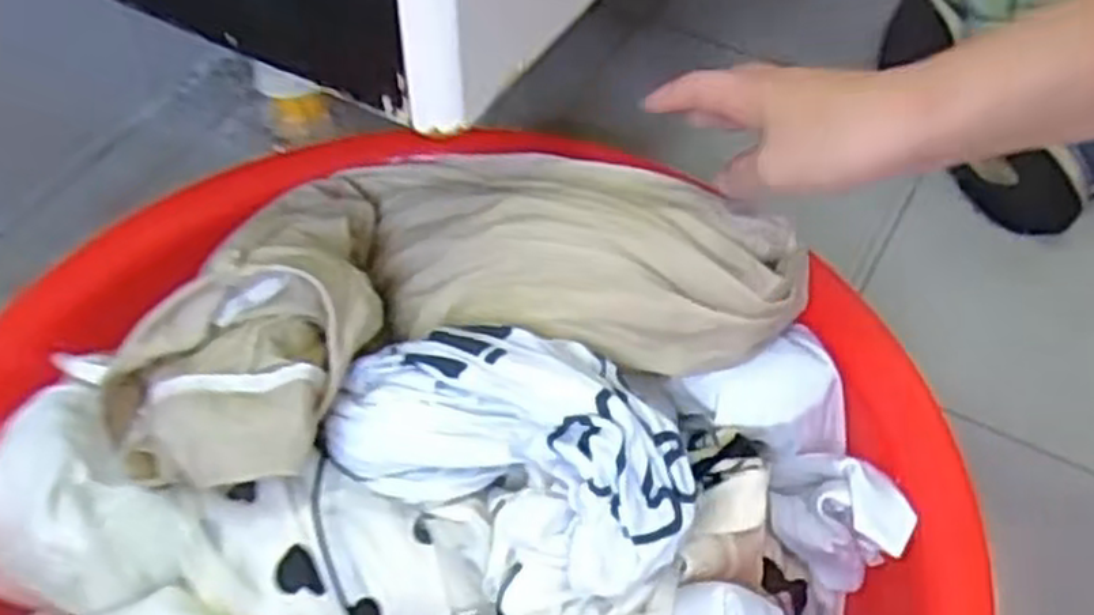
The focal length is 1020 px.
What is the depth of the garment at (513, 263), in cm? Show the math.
Edges: (102, 417), (801, 245)
True span ~ 37.2 cm
Span in the image = sqrt((801 - 102)**2 + (417 - 245)**2) = 720 px
Distance from the camera = focal length * true span / span in the image = 1020 * 37.2 / 720 = 52.7 cm
